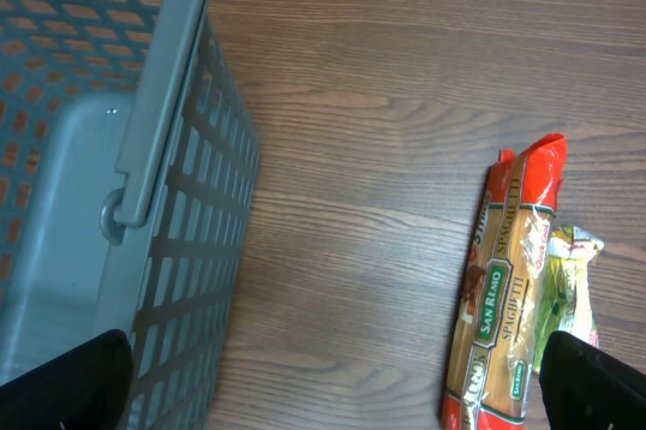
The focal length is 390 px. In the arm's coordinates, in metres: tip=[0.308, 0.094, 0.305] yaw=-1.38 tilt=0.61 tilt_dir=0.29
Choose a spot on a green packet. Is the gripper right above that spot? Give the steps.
Green packet: at (574, 248)
Where the gripper would land: (351, 292)
Offset right in the picture ≈ 0.199 m
Offset up in the picture ≈ 0.043 m
Picture right, in the arm's axes = (cos(yaw), sin(yaw)) = (cos(-1.38), sin(-1.38)) = (0.190, -0.982)
Picture up, in the arm's axes = (-sin(yaw), cos(yaw)) = (0.982, 0.190)
Move = offset right × picture right + offset up × picture up = 0.199 × (0.190, -0.982) + 0.043 × (0.982, 0.190) = (0.080, -0.187) m
Target = tip + move = (0.308, 0.094) + (0.080, -0.187) = (0.388, -0.093) m
Distance to move = √(0.080² + (-0.187)²) = 0.203 m
Lined up (within 0.02 m)? 0.203 ≥ 0.02, so no
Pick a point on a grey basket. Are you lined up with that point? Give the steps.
Grey basket: at (102, 151)
Where the gripper would land: (351, 292)
Offset right in the picture ≈ -0.284 m
Offset up in the picture ≈ 0.155 m
Picture right, in the arm's axes = (cos(yaw), sin(yaw)) = (cos(-1.38), sin(-1.38)) = (0.190, -0.982)
Picture up, in the arm's axes = (-sin(yaw), cos(yaw)) = (0.982, 0.190)
Move = offset right × picture right + offset up × picture up = -0.284 × (0.190, -0.982) + 0.155 × (0.982, 0.190) = (0.098, 0.308) m
Target = tip + move = (0.308, 0.094) + (0.098, 0.308) = (0.406, 0.402) m
Distance to move = √(0.098² + 0.308²) = 0.323 m
Lined up (within 0.02 m)? 0.323 ≥ 0.02, so no
